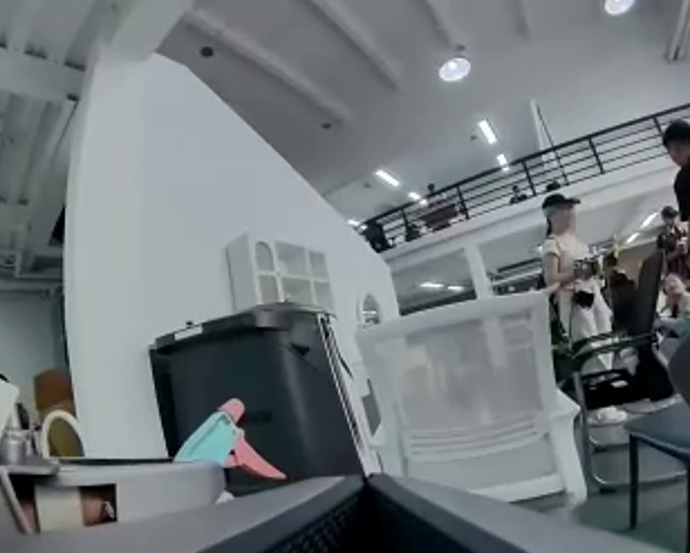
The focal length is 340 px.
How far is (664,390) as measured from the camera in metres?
0.947

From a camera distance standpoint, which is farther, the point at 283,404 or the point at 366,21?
the point at 366,21

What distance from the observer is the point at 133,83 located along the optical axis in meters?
1.295

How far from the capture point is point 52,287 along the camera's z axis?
3170 mm

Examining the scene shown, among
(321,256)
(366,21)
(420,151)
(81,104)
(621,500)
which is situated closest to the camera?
(621,500)

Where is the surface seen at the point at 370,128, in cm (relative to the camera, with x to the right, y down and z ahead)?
(47.9, -290.3, 638.7)

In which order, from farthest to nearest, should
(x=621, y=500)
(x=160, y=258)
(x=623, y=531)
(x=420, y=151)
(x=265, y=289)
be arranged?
(x=420, y=151) > (x=265, y=289) > (x=160, y=258) > (x=621, y=500) > (x=623, y=531)

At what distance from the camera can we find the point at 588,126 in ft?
14.514

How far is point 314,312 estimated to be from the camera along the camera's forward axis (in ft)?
4.038

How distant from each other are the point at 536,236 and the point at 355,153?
3810 millimetres

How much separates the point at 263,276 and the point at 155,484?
8.247 feet

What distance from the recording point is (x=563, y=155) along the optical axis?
4574mm

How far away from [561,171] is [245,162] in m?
4.651

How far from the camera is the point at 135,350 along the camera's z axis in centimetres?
104.2

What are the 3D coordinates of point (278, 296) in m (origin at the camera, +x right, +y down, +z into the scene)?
(-0.527, 0.156, 2.668)

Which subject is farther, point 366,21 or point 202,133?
point 366,21

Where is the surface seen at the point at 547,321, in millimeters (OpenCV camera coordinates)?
(435, 91, 648)

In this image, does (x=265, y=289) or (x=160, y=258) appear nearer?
(x=160, y=258)

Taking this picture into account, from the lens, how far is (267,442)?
91.7cm

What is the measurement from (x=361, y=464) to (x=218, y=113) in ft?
10.481

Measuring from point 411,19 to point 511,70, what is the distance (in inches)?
73.34

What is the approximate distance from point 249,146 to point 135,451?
296.3cm

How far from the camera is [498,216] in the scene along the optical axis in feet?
16.236
